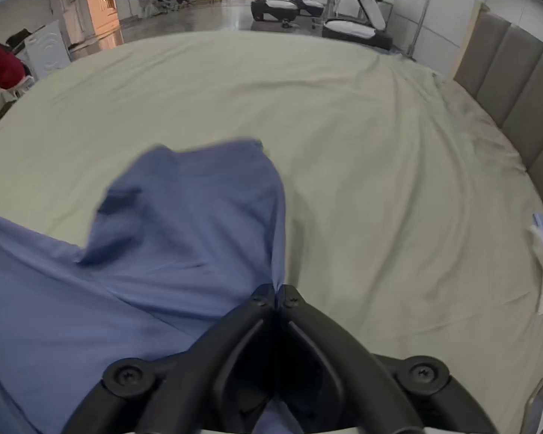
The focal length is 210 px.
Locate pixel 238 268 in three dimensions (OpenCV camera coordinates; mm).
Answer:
(-22, 35, 138)

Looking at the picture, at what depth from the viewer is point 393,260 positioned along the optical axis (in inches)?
6.68

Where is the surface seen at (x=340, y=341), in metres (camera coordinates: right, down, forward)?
(0.027, 0.050, 0.074)

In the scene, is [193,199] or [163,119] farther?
[163,119]

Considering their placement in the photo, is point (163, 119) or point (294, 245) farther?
point (163, 119)

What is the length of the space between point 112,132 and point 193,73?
0.623 ft

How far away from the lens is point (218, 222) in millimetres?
152

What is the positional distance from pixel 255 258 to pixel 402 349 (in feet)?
0.469

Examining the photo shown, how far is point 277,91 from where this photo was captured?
287mm

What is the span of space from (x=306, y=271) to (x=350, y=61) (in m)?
0.515

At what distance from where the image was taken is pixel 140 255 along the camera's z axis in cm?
14.2

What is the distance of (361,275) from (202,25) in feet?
13.277

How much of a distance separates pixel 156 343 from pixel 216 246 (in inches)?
3.16

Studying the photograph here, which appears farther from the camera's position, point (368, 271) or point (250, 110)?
point (250, 110)

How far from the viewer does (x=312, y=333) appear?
3.07 inches

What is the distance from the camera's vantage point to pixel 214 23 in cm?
245.5

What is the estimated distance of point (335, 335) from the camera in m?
0.076

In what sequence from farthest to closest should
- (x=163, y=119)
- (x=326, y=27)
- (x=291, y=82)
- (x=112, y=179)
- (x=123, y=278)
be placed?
(x=326, y=27)
(x=291, y=82)
(x=163, y=119)
(x=112, y=179)
(x=123, y=278)

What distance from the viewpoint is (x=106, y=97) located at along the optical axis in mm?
281

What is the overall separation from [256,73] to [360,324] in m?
0.391

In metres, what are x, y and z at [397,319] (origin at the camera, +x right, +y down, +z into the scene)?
(0.103, 0.087, 0.144)

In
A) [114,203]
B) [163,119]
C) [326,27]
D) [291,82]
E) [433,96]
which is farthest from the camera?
[326,27]

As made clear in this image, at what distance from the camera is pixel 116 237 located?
0.141 metres
